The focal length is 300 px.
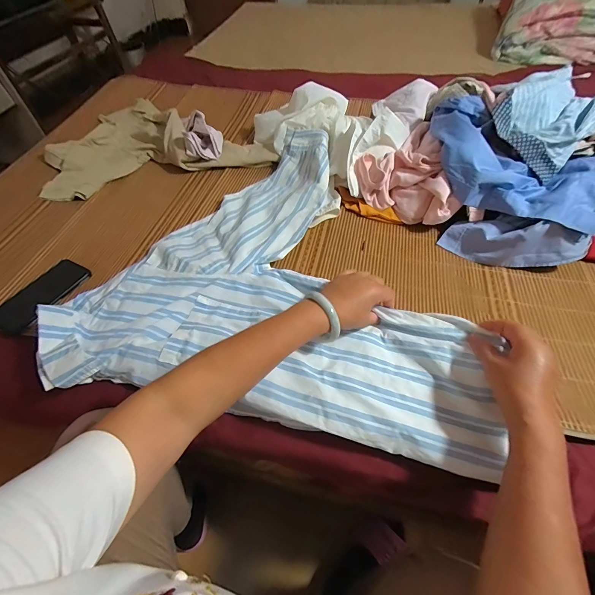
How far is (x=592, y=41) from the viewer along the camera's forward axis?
3.264 feet

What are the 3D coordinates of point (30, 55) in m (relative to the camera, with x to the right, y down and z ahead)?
(-1.204, -1.091, 1.369)

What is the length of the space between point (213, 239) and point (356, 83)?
80.8 centimetres

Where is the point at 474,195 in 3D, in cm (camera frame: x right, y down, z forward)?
(33.7, -19.5, 57.8)

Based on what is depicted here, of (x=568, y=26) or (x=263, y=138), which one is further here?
(x=568, y=26)

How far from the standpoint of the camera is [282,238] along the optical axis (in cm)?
60.5

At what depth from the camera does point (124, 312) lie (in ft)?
1.675

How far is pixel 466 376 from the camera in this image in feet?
1.331

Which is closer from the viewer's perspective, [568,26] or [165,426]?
[165,426]

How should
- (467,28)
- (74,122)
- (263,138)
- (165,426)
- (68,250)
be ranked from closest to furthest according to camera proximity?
(165,426)
(68,250)
(263,138)
(74,122)
(467,28)

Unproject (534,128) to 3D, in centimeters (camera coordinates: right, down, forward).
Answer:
(43.9, -31.3, 56.1)

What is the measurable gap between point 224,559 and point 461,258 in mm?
826

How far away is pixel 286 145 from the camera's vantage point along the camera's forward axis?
748 millimetres

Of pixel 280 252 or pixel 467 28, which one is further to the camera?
pixel 467 28

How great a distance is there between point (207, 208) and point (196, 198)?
4.6cm

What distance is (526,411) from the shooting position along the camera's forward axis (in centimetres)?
32.3

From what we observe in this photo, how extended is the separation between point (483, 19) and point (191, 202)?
152.1 centimetres

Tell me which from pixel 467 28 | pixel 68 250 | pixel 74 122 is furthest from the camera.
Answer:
pixel 467 28

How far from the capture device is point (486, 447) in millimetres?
375

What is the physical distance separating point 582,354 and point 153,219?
2.726 feet

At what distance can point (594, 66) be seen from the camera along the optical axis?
3.294ft

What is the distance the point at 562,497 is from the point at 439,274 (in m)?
0.372

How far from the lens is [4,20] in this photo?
1.111 m
